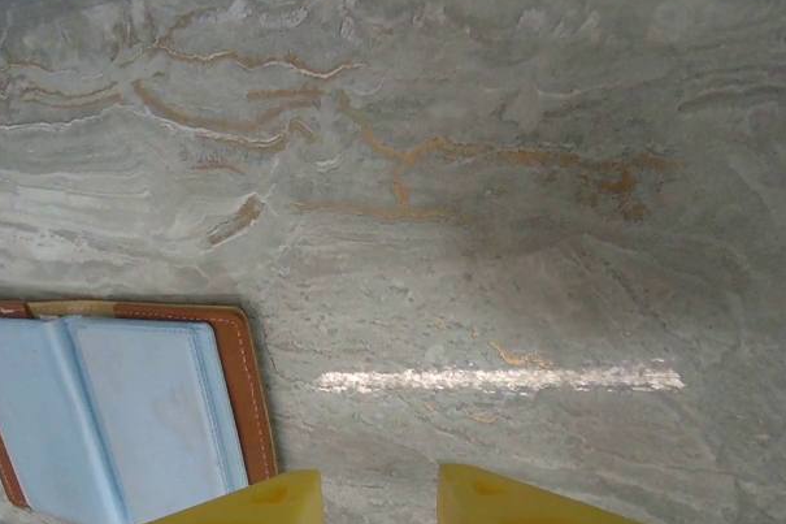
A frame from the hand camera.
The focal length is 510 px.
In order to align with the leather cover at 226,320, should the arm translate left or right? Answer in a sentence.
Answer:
Compared with the jaws, the leather cover at 226,320 is off to the left.
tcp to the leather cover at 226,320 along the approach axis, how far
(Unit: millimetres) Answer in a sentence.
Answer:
The remaining forward travel before the fingers are even with the leather cover at 226,320 is 69 millimetres.
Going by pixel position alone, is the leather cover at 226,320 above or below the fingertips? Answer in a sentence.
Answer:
In the 2D image, the leather cover at 226,320 is above the fingertips.
